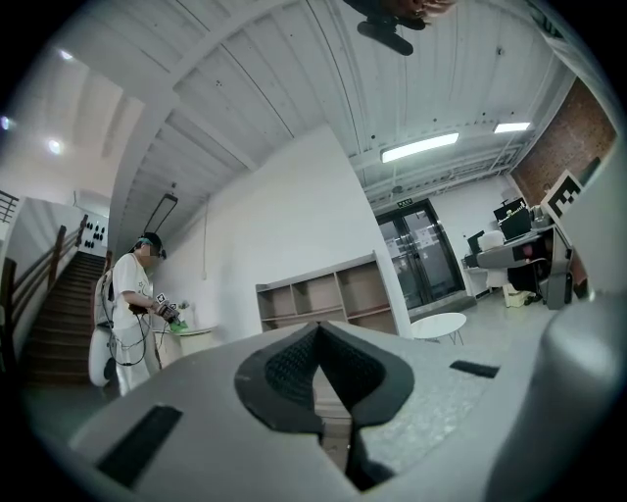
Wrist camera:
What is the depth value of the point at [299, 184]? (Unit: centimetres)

129.4 centimetres

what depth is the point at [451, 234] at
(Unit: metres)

2.780 metres

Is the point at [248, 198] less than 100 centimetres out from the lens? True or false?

False

